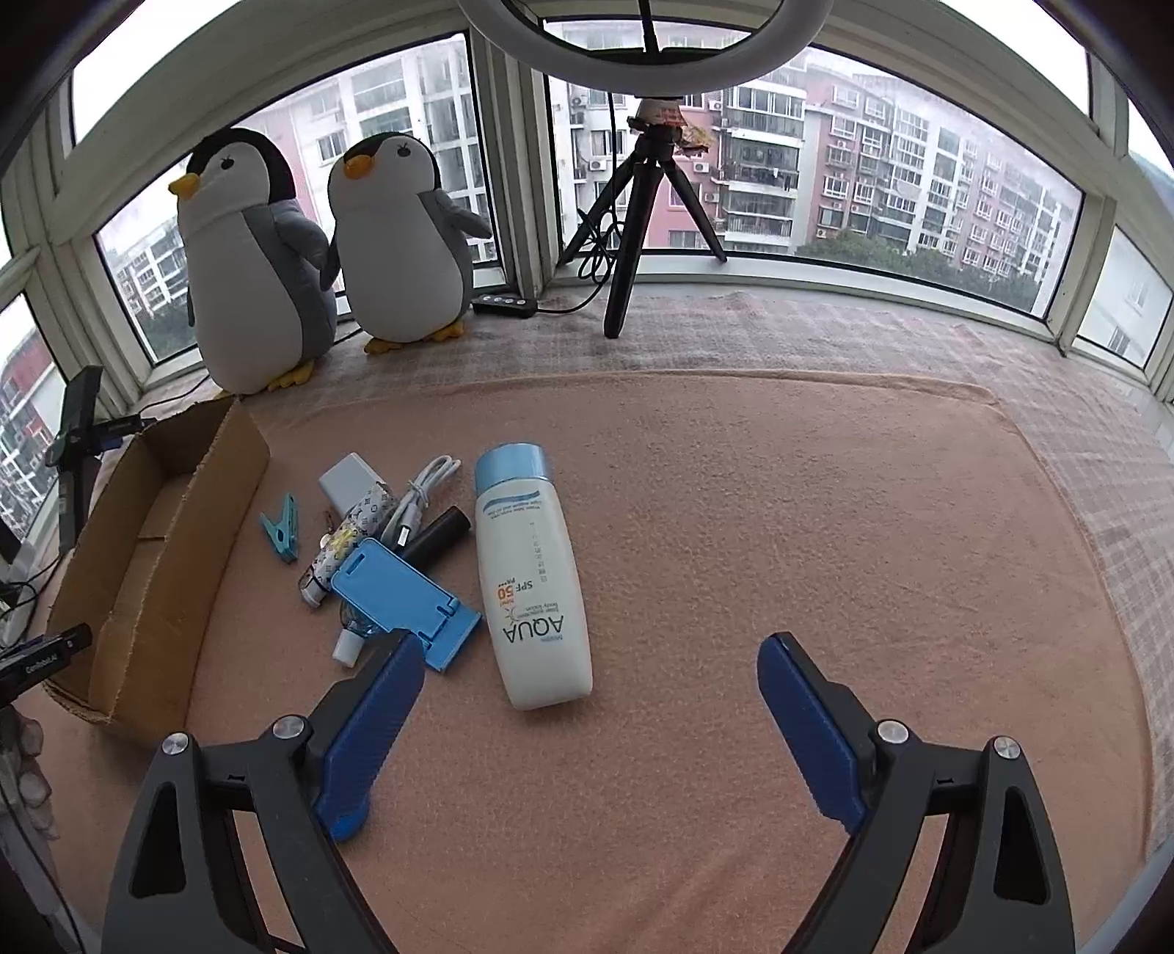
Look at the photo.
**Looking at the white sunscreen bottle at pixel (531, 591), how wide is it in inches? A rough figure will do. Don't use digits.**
Two inches.

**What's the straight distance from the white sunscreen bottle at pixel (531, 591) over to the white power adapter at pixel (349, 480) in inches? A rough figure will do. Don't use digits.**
Six inches.

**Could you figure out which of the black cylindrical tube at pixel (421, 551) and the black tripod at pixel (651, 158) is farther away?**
The black tripod.

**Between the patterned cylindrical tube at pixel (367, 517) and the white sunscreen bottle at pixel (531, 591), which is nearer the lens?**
The white sunscreen bottle.

